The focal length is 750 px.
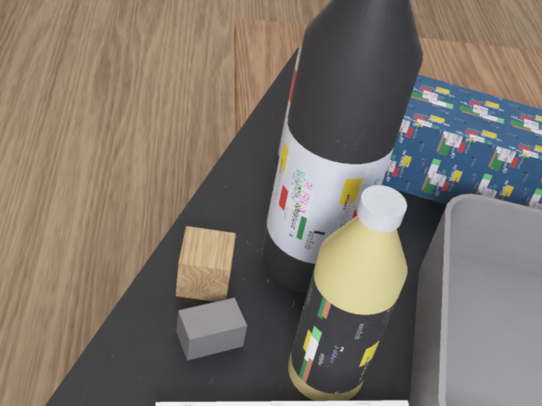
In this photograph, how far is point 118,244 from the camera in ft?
4.843

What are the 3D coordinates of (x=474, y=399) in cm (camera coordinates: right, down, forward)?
(16.7, 16.1, 61.0)

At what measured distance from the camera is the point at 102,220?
1516mm

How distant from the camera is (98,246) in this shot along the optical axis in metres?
1.465

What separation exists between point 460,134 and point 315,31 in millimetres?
255

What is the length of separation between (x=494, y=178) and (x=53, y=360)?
2.761 ft

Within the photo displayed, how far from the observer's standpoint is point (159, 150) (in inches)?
66.65

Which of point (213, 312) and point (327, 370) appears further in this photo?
point (213, 312)

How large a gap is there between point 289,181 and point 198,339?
143 millimetres

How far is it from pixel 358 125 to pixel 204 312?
0.196 m

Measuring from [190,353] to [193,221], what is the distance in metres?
0.155

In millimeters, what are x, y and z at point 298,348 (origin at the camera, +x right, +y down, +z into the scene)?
(21, 112, 576)

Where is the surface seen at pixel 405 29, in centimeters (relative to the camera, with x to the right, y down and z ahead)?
(9.2, -11.9, 51.0)

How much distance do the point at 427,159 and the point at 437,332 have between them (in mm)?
238

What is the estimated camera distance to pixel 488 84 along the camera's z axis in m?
0.966

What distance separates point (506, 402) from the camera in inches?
24.12

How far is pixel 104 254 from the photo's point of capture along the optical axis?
145.2 centimetres

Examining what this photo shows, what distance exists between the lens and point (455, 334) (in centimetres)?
65.6

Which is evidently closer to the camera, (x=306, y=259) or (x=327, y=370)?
(x=327, y=370)

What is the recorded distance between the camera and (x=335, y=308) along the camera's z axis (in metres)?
0.515
